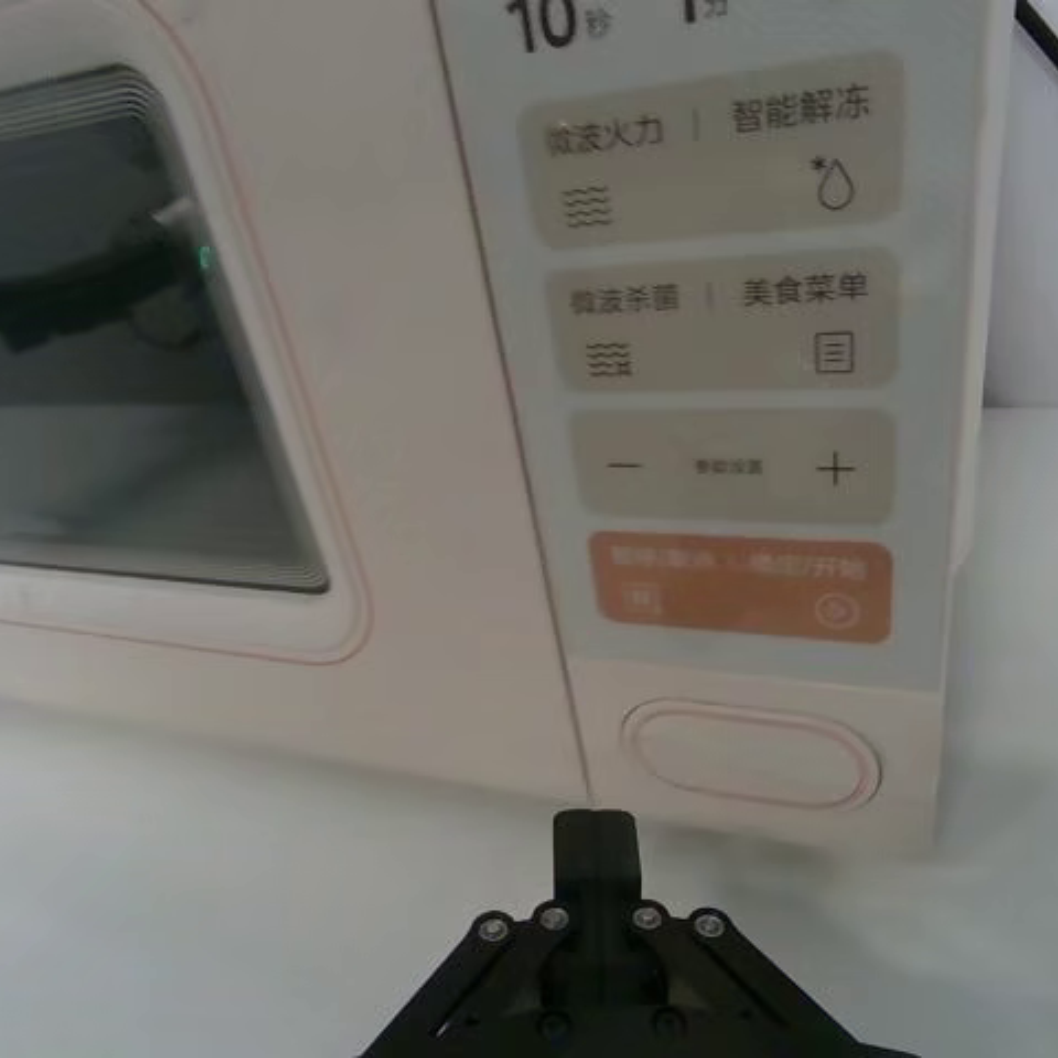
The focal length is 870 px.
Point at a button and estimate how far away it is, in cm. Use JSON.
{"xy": [750, 752], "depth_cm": 19.3}
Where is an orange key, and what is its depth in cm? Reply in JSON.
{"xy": [737, 589], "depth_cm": 17.2}
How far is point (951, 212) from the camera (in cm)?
12.5
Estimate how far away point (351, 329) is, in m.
0.174
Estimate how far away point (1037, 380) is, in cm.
41.9
